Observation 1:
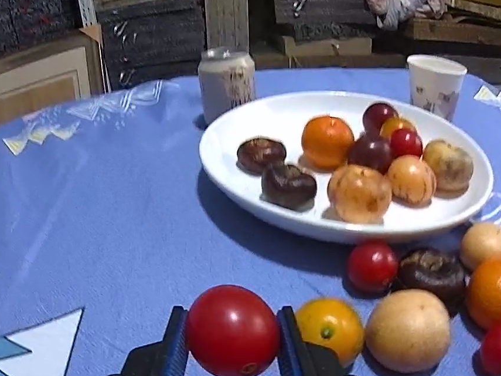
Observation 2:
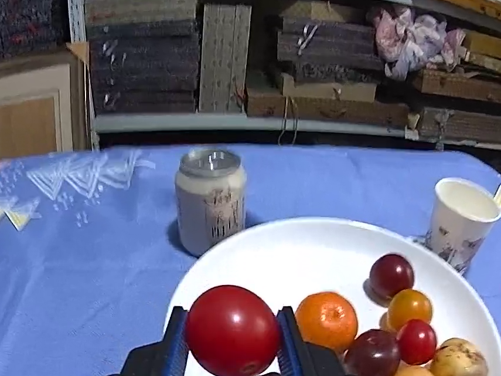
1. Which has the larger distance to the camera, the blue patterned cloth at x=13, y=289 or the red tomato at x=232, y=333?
the blue patterned cloth
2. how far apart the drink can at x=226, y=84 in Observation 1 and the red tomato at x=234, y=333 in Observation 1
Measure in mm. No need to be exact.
~325 millimetres
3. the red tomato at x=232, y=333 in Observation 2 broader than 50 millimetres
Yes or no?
no
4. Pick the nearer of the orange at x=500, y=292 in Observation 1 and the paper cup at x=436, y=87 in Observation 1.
the orange
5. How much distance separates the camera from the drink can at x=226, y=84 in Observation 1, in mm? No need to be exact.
~367 millimetres
